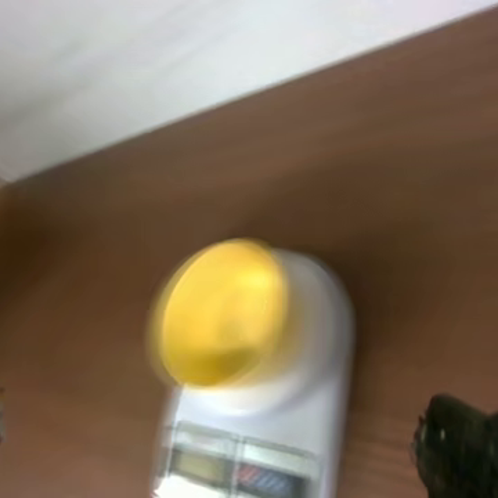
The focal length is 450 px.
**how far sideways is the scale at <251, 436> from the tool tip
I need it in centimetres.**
From here, 2.9 cm right.

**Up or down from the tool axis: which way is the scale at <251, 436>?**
Move the gripper down.

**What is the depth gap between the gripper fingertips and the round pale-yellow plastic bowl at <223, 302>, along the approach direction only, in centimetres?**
26.9 cm forward.

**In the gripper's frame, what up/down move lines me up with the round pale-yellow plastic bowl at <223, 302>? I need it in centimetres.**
Shift 13.6 cm down.

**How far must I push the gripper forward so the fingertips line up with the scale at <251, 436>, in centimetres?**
Approx. 18.2 cm.

